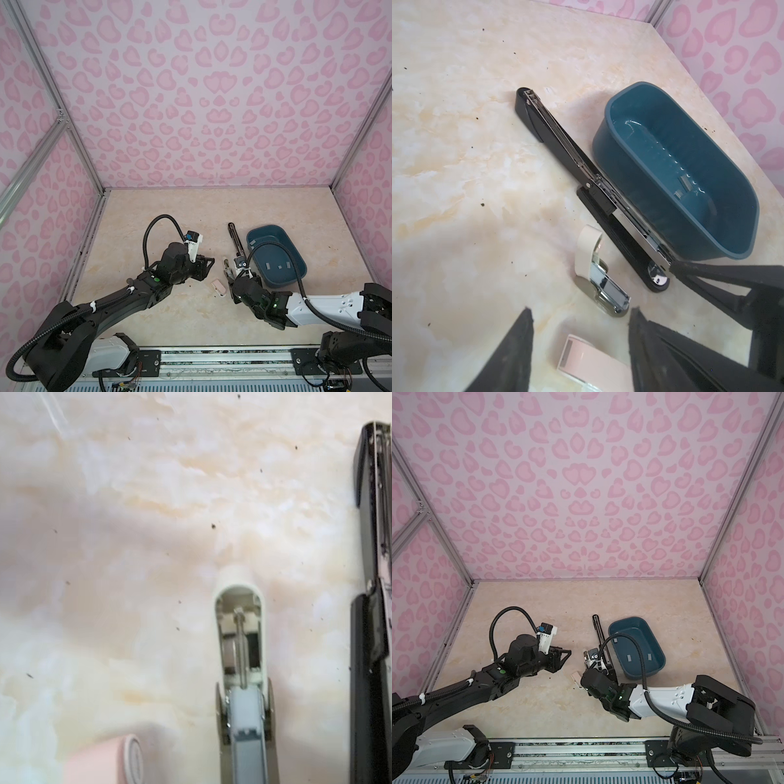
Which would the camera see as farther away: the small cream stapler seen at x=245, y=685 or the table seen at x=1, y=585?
The table.
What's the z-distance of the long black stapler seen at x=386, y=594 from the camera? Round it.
Roughly 0.16 m.
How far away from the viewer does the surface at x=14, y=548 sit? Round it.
Roughly 0.25 m.
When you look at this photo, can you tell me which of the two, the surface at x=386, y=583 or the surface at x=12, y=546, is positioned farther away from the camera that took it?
The surface at x=12, y=546.
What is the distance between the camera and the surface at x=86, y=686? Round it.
Roughly 0.19 m.
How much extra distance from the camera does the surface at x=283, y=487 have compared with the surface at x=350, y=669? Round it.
Roughly 0.09 m.
